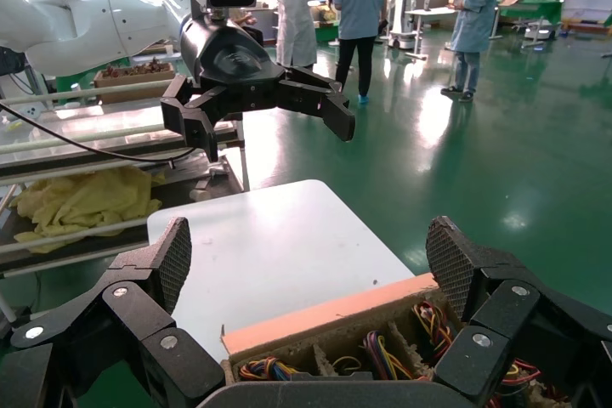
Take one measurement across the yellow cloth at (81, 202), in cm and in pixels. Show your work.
Real span ≈ 59.6 cm
Endpoints: (19, 214), (150, 189)
Span in the image = sqrt((150 - 19)^2 + (214 - 189)^2) = 133 px
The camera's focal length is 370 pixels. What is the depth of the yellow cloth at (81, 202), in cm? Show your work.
Distance from the camera = focal length * real span / span in the image = 370 * 59.6 / 133 = 165.8 cm
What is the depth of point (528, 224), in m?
2.135
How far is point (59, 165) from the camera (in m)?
1.338
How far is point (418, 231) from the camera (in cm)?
212.9
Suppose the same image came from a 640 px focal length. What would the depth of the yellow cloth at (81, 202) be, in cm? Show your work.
Distance from the camera = focal length * real span / span in the image = 640 * 59.6 / 133 = 286.8 cm
